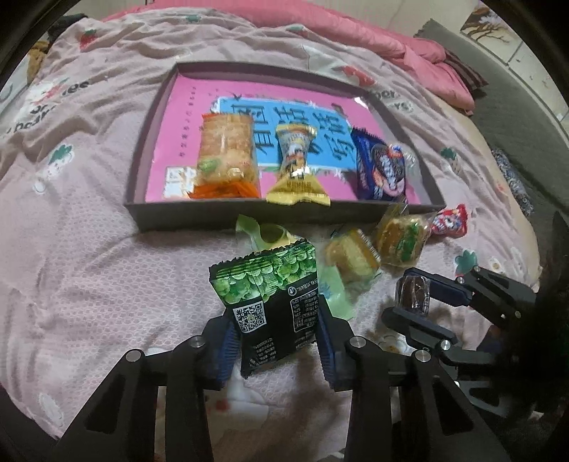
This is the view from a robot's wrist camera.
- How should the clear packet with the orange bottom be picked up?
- Gently, without crushing the contents
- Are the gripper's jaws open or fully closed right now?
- Open, around a packet
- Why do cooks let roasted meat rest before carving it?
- Resting helps the meat hold on to its juices when it is cut.
- Checking: how far is the pink quilted bedspread at pixel 106,277 from my camera right now? (in cm) Answer in a sentence.
- I'd say 11 cm.
- What's the depth of the yellow twisted-end packet at pixel 297,170 in this frame? (in cm) Tell me briefly.
- About 13 cm.
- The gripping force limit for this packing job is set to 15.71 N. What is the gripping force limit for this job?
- 15.71 N
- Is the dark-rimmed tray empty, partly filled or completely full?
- Partly filled
